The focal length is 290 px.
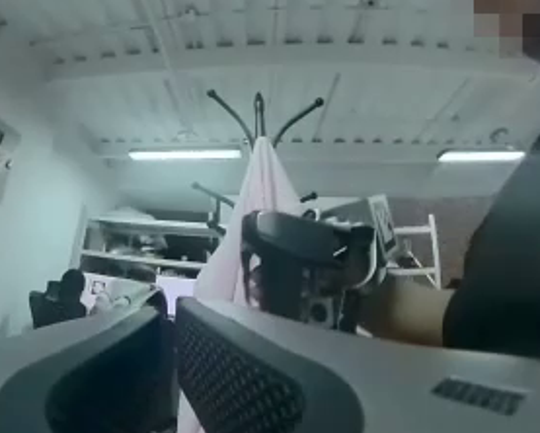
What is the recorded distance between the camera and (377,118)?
2.970 m

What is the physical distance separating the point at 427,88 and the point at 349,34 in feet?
3.479

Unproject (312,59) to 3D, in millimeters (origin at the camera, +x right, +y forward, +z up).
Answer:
(357, 1958, 1081)

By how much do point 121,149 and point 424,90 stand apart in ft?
10.779

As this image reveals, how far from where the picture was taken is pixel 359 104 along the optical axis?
8.957 ft

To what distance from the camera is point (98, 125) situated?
2.787m

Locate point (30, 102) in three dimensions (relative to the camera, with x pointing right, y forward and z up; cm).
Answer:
(-179.1, 160.1, 84.6)

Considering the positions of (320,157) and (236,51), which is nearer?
(236,51)

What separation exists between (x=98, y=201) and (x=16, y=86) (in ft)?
6.199

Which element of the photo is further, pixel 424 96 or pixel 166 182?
pixel 166 182

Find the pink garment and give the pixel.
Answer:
(264, 197)

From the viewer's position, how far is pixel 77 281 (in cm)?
187.8

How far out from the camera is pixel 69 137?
91.75 inches

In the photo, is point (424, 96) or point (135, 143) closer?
point (424, 96)

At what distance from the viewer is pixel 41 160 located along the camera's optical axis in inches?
73.00

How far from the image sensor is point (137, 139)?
10.415 feet

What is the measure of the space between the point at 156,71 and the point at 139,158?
1.090 metres

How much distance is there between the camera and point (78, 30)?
1490 mm
